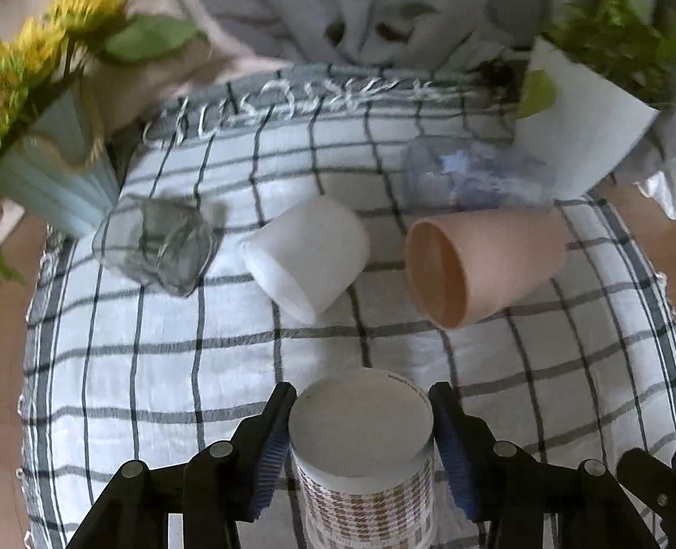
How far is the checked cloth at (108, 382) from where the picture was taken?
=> roughly 19.8 cm
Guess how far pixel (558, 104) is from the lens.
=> roughly 20.2 cm
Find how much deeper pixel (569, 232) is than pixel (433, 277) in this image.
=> roughly 3.9 cm
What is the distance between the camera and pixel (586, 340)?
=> roughly 19.7 cm
